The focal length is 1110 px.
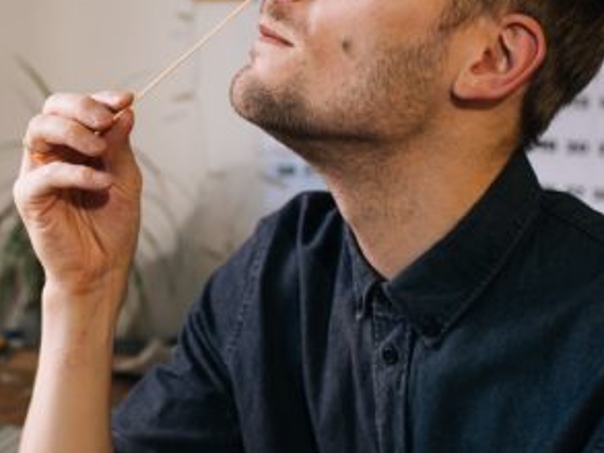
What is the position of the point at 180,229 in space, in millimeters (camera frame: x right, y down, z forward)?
(-230, 6, 2092)

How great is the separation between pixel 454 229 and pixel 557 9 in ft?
0.81

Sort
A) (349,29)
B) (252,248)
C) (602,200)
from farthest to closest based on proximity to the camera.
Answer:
(602,200) > (252,248) > (349,29)

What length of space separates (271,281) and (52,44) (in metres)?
1.06

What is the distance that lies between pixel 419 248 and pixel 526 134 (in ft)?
0.55

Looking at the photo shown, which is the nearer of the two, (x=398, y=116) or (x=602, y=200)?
(x=398, y=116)

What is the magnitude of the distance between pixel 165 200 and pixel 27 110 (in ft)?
1.10

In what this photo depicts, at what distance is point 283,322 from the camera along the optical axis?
1212 millimetres

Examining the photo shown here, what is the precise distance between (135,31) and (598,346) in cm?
130

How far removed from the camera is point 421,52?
1.06 meters

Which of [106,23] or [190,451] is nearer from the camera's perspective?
[190,451]

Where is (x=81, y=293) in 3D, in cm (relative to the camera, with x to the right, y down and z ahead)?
(-22, 7, 110)

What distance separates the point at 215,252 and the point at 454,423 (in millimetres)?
1095

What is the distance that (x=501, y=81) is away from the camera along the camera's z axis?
109cm

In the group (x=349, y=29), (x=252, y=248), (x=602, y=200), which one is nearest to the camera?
(x=349, y=29)

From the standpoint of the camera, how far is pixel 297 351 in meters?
1.20

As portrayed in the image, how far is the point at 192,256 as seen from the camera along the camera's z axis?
6.87ft

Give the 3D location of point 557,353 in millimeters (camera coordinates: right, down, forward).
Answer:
(217, 108, 999)

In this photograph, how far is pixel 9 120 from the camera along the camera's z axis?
215 centimetres

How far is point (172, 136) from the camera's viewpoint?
2.07 metres

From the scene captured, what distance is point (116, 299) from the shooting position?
1.13 m

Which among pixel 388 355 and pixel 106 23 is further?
pixel 106 23

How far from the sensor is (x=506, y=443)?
3.32 ft
